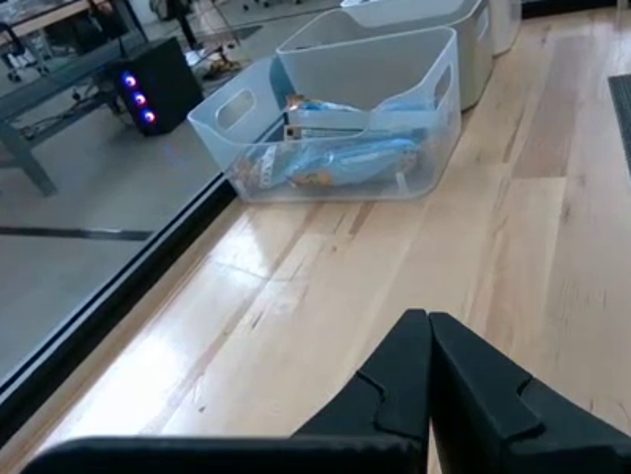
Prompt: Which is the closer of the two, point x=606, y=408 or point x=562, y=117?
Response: point x=606, y=408

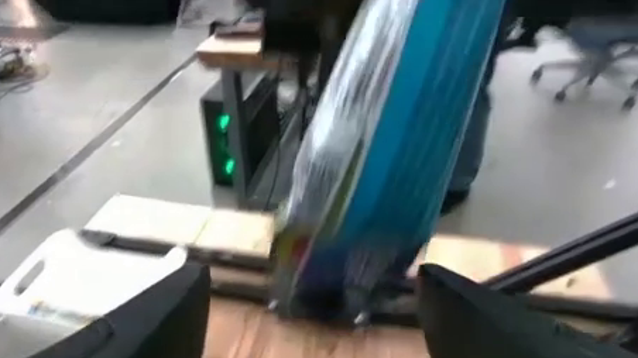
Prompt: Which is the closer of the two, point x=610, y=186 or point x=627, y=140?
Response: point x=610, y=186

